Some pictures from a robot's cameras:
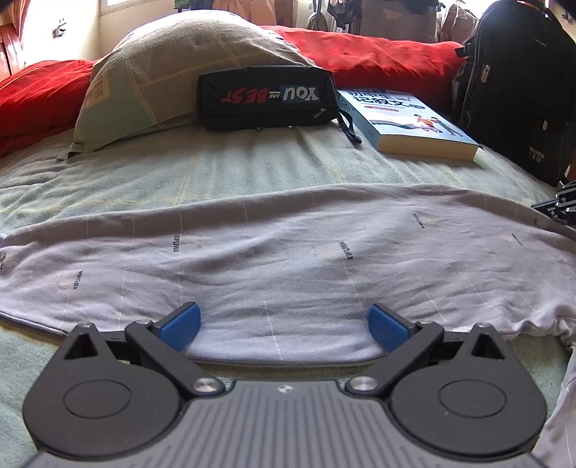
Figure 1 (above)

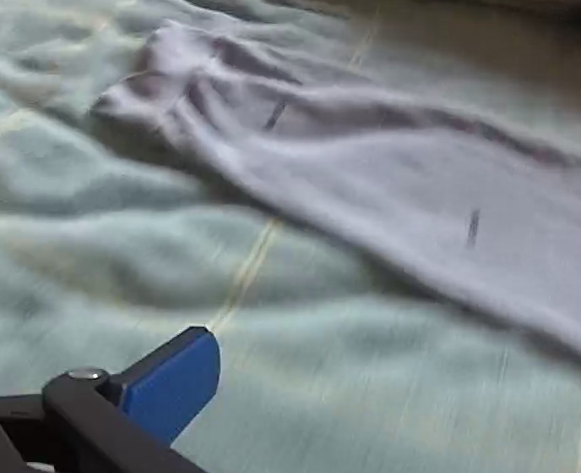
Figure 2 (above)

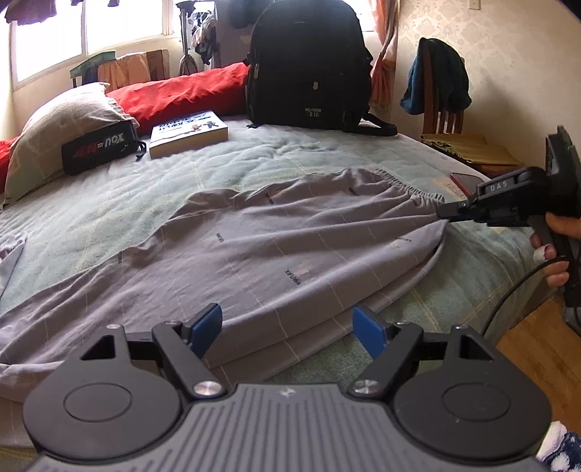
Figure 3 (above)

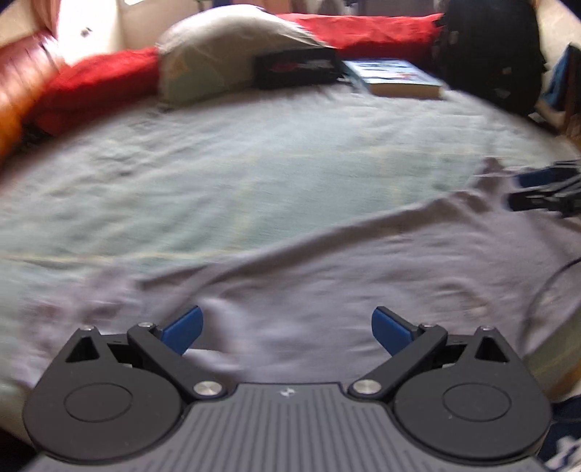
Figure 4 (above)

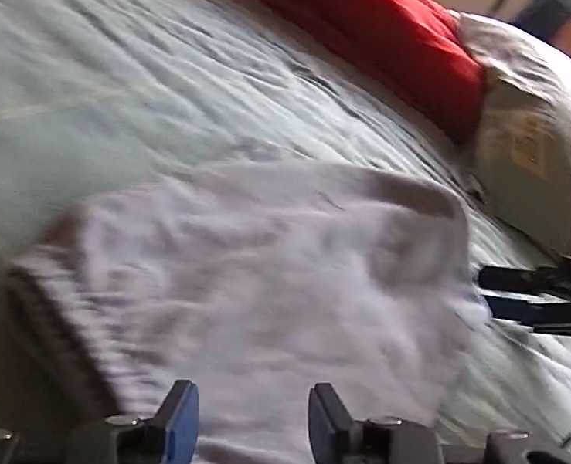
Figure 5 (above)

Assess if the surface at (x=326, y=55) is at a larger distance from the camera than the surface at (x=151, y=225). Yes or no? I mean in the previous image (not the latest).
yes
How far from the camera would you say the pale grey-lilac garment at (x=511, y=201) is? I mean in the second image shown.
The distance from the camera to the pale grey-lilac garment at (x=511, y=201) comes out to 31.3 cm.
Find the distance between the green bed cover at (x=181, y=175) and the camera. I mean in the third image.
In camera coordinates, the green bed cover at (x=181, y=175) has a depth of 41.6 cm.
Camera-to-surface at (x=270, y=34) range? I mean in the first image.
The camera is separated from the surface at (x=270, y=34) by 42.1 cm.
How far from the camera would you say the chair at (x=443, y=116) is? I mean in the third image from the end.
The chair at (x=443, y=116) appears at a camera distance of 108.8 cm.
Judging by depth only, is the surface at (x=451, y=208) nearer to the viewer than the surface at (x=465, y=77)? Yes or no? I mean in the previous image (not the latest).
yes
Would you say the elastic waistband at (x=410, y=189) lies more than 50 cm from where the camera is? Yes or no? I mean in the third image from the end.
no
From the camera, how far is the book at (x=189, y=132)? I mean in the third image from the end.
The book at (x=189, y=132) is at a depth of 55.7 cm.
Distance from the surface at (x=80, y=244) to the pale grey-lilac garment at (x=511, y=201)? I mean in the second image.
The surface at (x=80, y=244) lies at a distance from the pale grey-lilac garment at (x=511, y=201) of about 21.3 cm.
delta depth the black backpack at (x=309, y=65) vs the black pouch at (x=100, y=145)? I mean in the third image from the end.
Taking the black pouch at (x=100, y=145) as the reference, the black backpack at (x=309, y=65) is farther away by 8.4 cm.
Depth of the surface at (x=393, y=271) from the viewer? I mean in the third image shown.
The surface at (x=393, y=271) has a depth from the camera of 24.0 cm.
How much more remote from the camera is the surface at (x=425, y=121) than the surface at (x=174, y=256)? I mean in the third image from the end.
The difference in camera distance, the surface at (x=425, y=121) minus the surface at (x=174, y=256), is 83.2 cm.
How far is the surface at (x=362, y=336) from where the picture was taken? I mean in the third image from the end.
The depth of the surface at (x=362, y=336) is 12.0 cm.
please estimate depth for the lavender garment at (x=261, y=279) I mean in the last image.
From the lens, the lavender garment at (x=261, y=279) is about 27.4 cm away.
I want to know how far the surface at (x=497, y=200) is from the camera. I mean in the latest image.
The distance between the lens and the surface at (x=497, y=200) is 71.4 cm.
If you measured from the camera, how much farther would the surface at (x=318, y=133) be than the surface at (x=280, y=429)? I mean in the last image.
The extra depth of the surface at (x=318, y=133) over the surface at (x=280, y=429) is 31.3 cm.
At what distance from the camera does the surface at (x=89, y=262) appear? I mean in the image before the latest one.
The surface at (x=89, y=262) lies at roughly 23.5 cm from the camera.
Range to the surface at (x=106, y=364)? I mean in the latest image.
Judging by eye, the surface at (x=106, y=364) is 17.5 cm from the camera.
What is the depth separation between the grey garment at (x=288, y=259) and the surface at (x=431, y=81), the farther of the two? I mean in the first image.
Relative to the camera, the surface at (x=431, y=81) is deeper than the grey garment at (x=288, y=259) by 32.5 cm.
